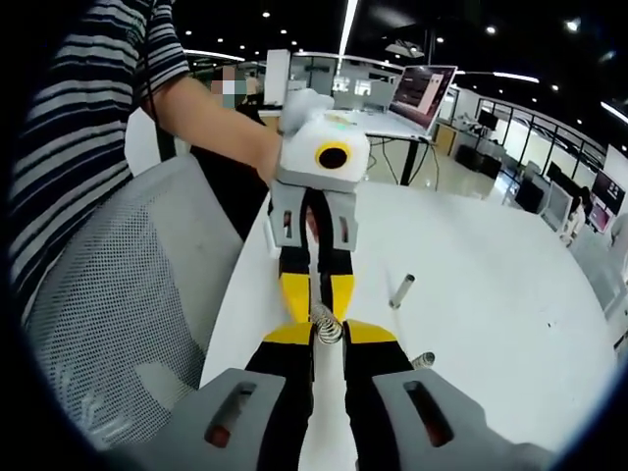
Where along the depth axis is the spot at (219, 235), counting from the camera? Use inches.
Approximately 11.1 inches.
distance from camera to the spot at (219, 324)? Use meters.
The camera is 0.211 meters from the spot at (219, 324).
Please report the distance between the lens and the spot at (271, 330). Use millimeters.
Roughly 216 millimeters.
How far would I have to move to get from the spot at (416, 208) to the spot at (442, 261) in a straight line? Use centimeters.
Close to 17.9 centimeters.
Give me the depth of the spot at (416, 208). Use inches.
Its depth is about 18.4 inches.
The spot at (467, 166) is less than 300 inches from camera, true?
yes
